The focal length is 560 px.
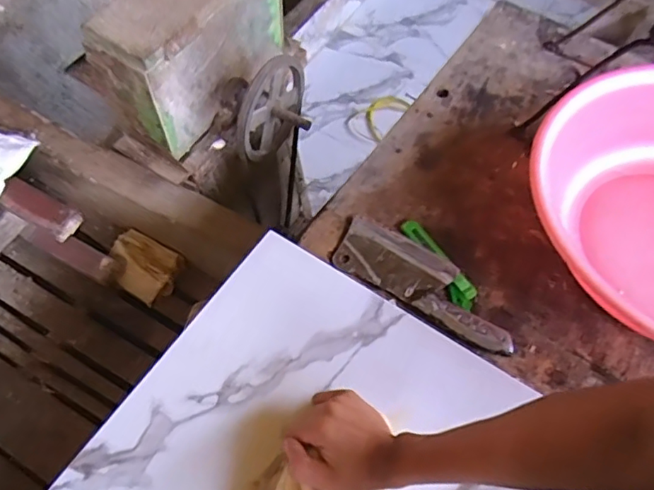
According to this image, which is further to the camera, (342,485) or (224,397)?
(224,397)

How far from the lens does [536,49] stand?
0.955 m

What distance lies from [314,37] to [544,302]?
5.389ft

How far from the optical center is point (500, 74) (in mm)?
921

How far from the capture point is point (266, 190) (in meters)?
1.346

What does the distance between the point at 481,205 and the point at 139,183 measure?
24.83 inches

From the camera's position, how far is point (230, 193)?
116.7 centimetres

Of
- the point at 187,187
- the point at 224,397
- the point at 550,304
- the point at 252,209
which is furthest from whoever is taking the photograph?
the point at 252,209

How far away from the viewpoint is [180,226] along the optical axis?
3.306 ft

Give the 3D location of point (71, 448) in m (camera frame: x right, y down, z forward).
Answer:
(-0.443, 0.354, 0.968)

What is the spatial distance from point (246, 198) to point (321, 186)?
2.161 feet

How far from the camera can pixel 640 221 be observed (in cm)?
77.2

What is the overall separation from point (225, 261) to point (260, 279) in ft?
1.081

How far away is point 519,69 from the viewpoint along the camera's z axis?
92.3 cm

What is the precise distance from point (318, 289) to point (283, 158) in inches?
26.31

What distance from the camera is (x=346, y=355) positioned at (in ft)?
2.147

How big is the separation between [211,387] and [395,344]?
220 millimetres

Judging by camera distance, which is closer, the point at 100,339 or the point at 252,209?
the point at 100,339

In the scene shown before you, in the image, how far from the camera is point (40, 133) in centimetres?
108.8

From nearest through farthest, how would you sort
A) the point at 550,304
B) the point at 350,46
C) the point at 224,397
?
the point at 224,397
the point at 550,304
the point at 350,46

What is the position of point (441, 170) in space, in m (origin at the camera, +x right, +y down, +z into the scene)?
(0.164, -0.107, 0.809)

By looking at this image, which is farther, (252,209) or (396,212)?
(252,209)

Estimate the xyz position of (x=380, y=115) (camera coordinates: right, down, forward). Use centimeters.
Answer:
(18.4, -45.2, 195.7)
